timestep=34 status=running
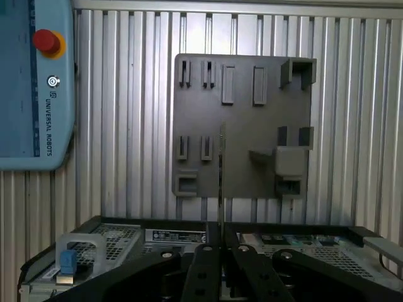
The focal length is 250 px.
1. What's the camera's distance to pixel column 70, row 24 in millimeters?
Around 339 millimeters.
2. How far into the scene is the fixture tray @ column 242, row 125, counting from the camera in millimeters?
Its depth is about 377 millimeters.
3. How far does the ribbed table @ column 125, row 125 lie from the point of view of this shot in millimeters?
Estimated at 381 millimeters.
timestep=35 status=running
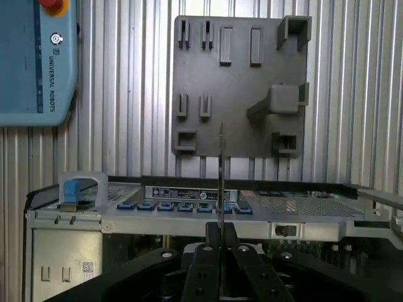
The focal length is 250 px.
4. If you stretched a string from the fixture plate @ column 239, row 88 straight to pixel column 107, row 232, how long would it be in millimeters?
I'd say 278 millimeters.
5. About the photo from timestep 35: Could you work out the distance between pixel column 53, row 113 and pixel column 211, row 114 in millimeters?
Around 233 millimeters, point to point.
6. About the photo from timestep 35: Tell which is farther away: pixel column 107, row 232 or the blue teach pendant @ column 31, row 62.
The blue teach pendant @ column 31, row 62, it's more distant.
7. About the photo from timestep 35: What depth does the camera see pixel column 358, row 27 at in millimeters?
394 millimeters from the camera.
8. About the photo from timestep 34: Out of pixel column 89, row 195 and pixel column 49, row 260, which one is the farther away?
Probably pixel column 89, row 195.
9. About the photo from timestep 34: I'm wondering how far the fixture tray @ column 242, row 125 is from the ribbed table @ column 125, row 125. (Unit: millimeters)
Close to 179 millimeters.
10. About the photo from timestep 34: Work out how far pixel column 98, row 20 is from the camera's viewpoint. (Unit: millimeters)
I'd estimate 376 millimeters.
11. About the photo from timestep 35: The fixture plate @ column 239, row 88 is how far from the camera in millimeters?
That's 387 millimeters.
